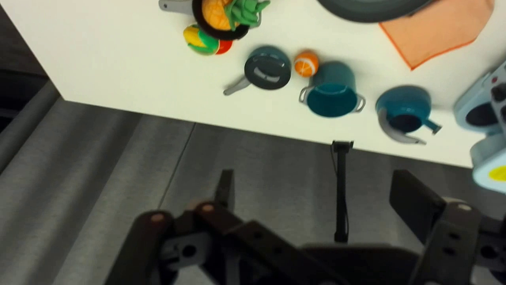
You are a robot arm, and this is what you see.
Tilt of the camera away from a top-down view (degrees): 55°
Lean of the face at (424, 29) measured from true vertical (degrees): 88°
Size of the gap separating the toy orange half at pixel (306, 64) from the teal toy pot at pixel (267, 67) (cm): 1.2 cm
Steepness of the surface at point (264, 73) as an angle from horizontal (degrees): 5°
